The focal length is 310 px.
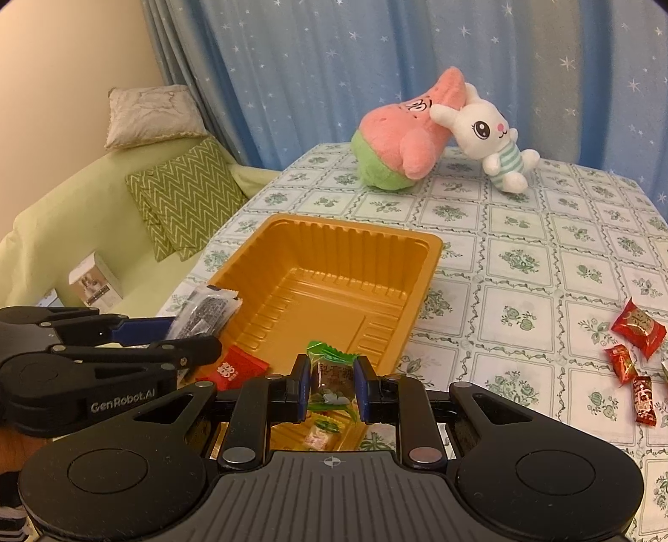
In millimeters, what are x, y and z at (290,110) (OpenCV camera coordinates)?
(-157, -590, 1055)

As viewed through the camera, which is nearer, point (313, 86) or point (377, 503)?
point (377, 503)

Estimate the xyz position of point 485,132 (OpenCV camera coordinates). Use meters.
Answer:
(0.228, -0.212, 0.410)

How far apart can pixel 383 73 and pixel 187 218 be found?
0.838 meters

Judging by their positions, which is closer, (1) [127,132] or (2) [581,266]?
(2) [581,266]

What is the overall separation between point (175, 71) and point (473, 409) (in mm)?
1706

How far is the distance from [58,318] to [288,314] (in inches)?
9.66

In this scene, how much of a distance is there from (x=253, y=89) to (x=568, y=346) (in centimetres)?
127.9

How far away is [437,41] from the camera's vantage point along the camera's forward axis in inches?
23.04

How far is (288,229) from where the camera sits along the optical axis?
1.276ft

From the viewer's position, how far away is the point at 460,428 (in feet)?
0.242

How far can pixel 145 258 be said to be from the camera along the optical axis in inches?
45.71

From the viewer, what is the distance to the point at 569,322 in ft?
0.879

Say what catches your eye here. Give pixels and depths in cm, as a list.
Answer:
- bench (524, 265): 33.7 cm
- green-wrapped candy (333, 382): 12.6 cm
- red packet (233, 367): 28.5 cm

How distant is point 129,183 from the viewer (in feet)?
3.370

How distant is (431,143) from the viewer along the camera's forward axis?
426 mm

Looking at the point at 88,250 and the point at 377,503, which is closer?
the point at 377,503

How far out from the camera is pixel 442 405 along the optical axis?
0.274ft
